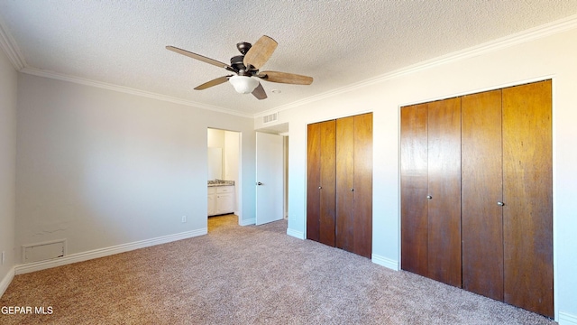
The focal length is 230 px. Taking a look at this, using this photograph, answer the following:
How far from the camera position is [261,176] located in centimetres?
509

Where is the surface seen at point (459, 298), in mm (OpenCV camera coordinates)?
(1661, 1319, 2244)

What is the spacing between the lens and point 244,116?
4988mm

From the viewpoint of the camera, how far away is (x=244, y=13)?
179cm

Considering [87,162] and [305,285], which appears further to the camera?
[87,162]

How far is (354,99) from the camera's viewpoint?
3.34 meters

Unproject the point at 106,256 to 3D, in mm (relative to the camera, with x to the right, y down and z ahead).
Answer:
(-2551, 1323, 3240)

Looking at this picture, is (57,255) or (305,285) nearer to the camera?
(305,285)

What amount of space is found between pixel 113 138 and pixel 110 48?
155cm

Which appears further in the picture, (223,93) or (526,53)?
(223,93)

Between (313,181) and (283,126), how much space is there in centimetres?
145

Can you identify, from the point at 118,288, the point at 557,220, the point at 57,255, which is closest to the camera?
the point at 557,220

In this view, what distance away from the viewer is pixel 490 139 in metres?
2.25

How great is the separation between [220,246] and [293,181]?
162cm

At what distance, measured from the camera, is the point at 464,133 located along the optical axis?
7.88ft

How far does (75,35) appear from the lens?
2082 mm

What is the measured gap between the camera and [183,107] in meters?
4.06

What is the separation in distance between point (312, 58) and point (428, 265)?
105 inches

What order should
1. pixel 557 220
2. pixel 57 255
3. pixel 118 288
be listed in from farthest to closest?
pixel 57 255 → pixel 118 288 → pixel 557 220

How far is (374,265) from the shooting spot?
298 cm

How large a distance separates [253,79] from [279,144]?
11.1 feet

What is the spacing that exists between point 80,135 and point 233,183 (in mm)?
3427

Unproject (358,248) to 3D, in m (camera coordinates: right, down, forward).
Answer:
(1.01, 1.24, 3.32)
